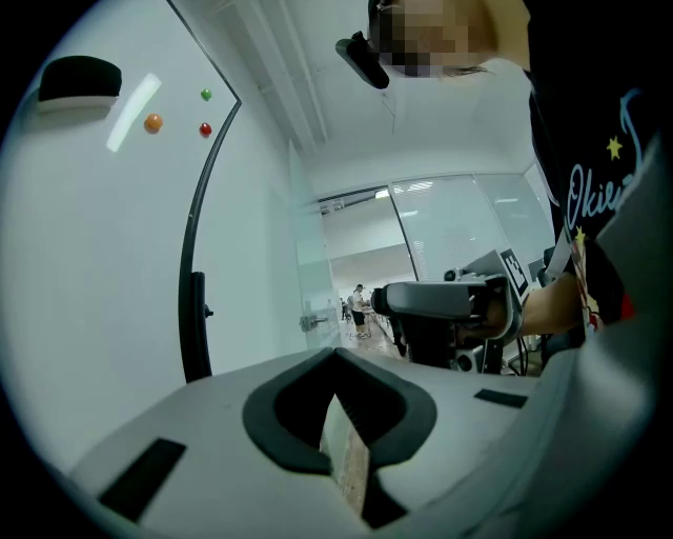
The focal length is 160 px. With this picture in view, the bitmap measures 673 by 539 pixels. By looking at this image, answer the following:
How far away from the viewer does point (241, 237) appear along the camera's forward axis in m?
0.78

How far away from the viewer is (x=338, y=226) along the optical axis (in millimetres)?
3078

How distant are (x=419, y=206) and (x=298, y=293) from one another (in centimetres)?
154.1

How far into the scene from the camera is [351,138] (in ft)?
6.10

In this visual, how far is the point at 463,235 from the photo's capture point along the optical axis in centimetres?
142.4

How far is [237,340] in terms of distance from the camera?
60.9 cm

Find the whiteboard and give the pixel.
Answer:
(95, 263)

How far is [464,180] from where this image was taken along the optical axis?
4.953 feet

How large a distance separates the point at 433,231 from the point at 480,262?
160.1 cm

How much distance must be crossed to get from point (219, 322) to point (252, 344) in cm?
23.3

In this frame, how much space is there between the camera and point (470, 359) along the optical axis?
0.13 m

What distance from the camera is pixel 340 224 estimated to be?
10.089 feet

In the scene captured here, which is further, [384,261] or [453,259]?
[384,261]

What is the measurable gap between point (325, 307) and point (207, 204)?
0.91 metres

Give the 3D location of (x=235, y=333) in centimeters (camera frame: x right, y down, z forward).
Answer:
(-45.4, 28.4, 60.9)

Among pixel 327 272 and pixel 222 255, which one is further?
pixel 327 272

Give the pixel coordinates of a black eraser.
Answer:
(79, 75)

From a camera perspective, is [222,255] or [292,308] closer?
[222,255]

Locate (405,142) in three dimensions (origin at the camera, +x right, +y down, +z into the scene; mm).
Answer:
(920, -1712, 1708)
